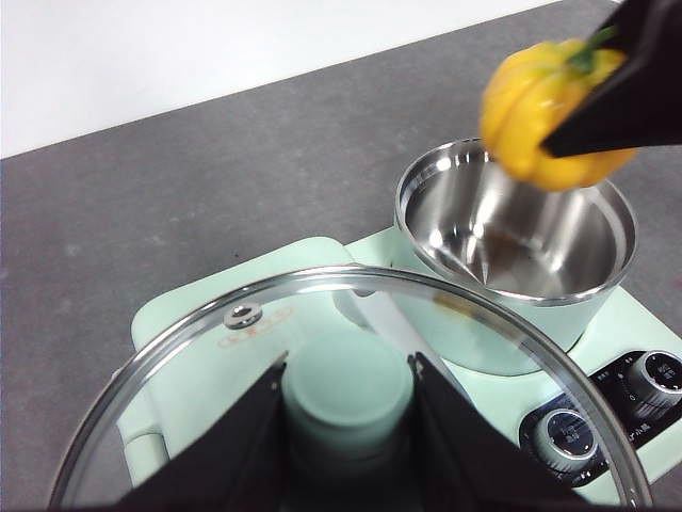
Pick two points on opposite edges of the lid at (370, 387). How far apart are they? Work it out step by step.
Physical size ≈ 15.2 cm
Opposite edges: (107, 387), (595, 387)
Size in the image = 595 - 107 = 488 px
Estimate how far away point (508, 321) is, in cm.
17.4
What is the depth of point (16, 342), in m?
0.420
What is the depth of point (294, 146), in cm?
60.5
